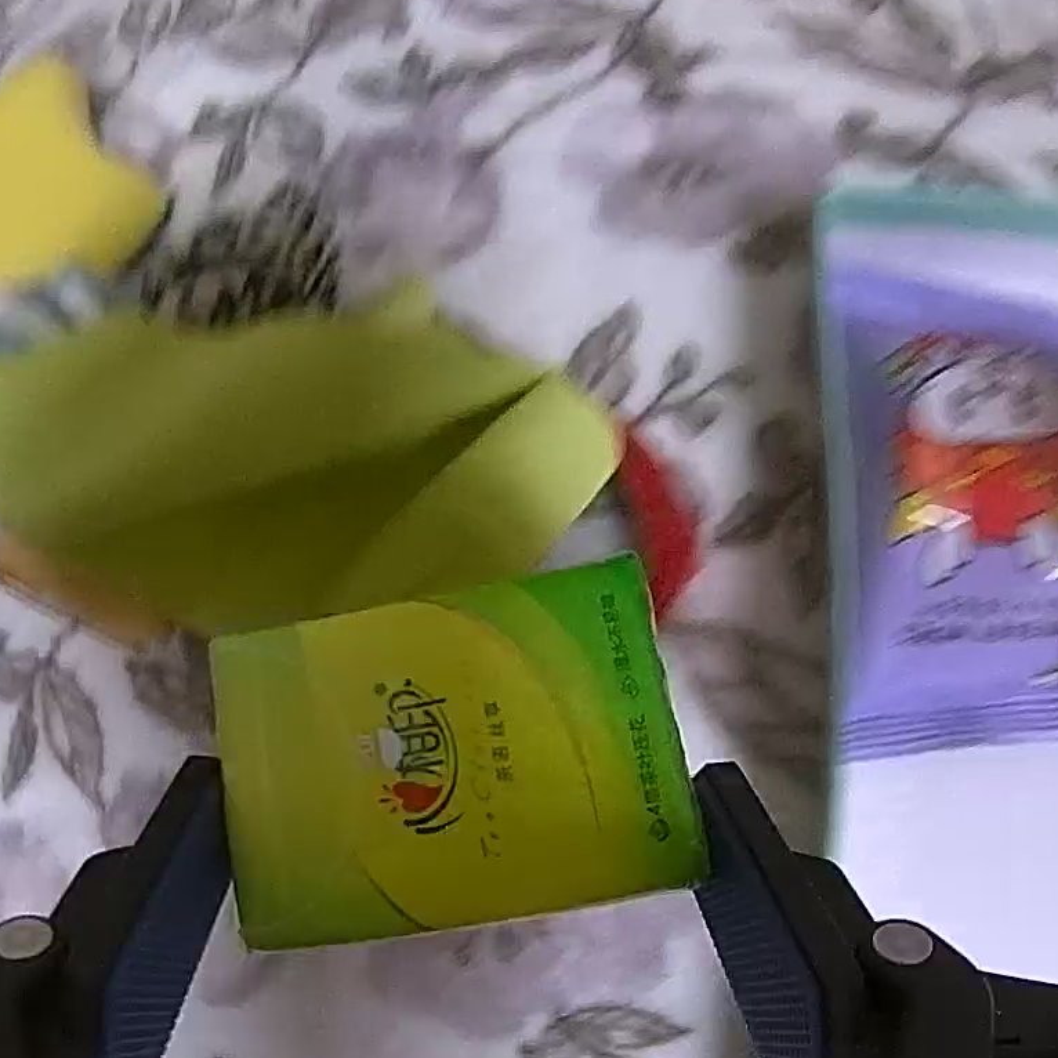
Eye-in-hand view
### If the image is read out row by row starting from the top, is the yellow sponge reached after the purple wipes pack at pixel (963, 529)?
no

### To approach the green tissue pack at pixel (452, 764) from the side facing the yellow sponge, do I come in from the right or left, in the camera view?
left

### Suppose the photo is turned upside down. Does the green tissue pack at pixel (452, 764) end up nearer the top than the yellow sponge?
yes

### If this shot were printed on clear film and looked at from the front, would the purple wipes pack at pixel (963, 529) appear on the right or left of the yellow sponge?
right

